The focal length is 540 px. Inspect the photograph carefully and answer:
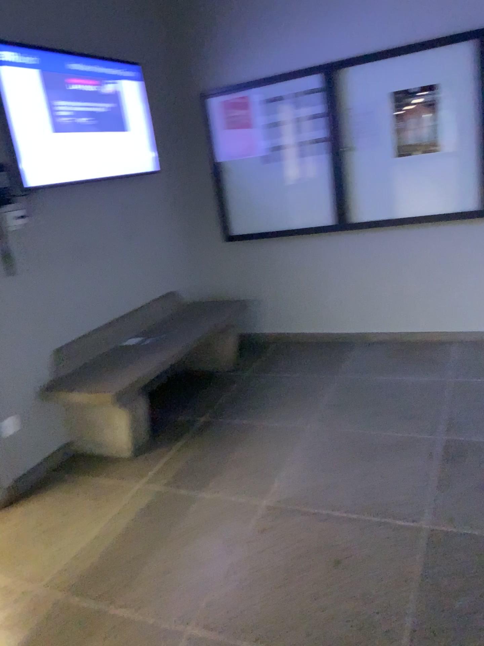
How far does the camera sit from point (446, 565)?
1.87 meters

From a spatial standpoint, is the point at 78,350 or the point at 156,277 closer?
the point at 78,350

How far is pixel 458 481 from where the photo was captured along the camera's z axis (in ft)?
7.55

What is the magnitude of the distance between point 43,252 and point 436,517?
93.6 inches

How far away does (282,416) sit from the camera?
316 cm

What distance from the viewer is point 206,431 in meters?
3.12

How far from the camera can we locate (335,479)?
2.46m

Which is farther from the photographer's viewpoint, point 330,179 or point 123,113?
point 330,179

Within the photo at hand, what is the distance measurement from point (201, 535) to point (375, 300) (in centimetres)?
238

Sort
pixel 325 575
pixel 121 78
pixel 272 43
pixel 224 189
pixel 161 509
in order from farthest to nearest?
pixel 224 189 → pixel 272 43 → pixel 121 78 → pixel 161 509 → pixel 325 575

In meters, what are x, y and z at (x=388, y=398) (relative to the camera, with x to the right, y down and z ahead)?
(0.87, 0.49, 3.15)

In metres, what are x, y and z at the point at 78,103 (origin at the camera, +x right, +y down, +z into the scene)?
(-0.96, -1.25, 3.14)

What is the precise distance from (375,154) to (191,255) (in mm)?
1620

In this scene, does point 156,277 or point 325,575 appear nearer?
point 325,575

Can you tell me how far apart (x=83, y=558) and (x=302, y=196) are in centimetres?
281

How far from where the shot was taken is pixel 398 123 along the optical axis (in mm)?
3564

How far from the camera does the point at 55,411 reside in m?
3.00

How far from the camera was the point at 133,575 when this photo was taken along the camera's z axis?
2.06 metres

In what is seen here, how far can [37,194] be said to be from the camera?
3031mm

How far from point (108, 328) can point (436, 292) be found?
7.54ft

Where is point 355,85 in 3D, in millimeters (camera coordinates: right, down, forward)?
(776, -1556, 3621)

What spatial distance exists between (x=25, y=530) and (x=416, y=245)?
3.01 m

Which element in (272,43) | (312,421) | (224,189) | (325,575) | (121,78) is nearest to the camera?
(325,575)
